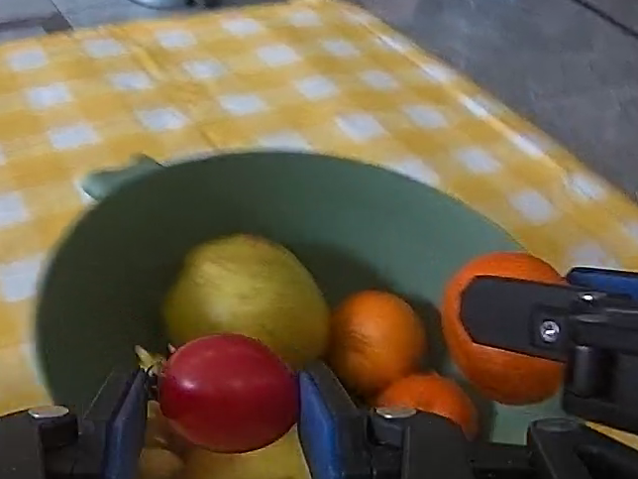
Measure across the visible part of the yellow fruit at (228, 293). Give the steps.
Physical size ~ 6.5 cm
Edges: (173, 282), (328, 313)
Size in the image = sqrt((328 - 173)**2 + (313 - 282)**2) = 158 px
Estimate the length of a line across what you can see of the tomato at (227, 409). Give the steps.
Physical size ~ 2.5 cm
Edges: (227, 333), (227, 452)
Size in the image = 452 - 333 = 119 px
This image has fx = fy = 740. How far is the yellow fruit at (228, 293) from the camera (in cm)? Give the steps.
Distance = focal length * physical size / size in the image = 740 * 6.5 / 158 = 30.4 cm
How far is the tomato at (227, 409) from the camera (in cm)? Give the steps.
Distance = focal length * physical size / size in the image = 740 * 2.5 / 119 = 15.5 cm
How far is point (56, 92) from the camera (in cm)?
50.7
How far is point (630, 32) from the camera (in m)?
2.032
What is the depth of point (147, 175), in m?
0.300
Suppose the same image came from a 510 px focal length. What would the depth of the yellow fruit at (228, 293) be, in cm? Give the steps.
Distance = focal length * physical size / size in the image = 510 * 6.5 / 158 = 21.0 cm
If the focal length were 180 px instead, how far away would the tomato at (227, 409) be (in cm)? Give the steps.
Distance = focal length * physical size / size in the image = 180 * 2.5 / 119 = 3.8 cm
